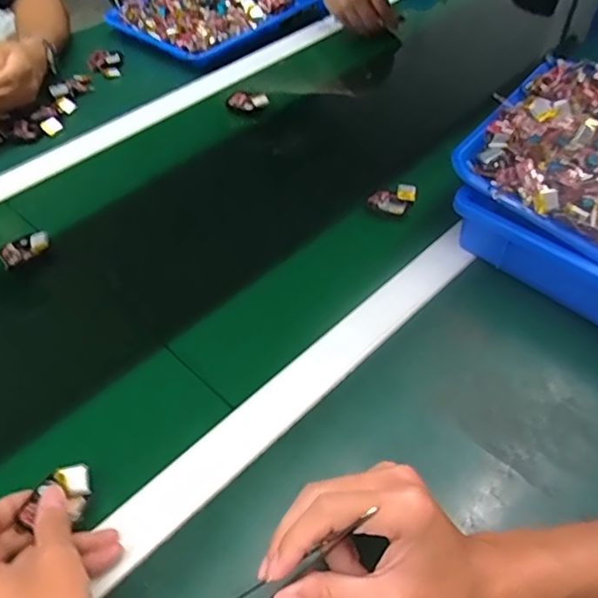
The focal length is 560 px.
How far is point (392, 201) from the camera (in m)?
0.613
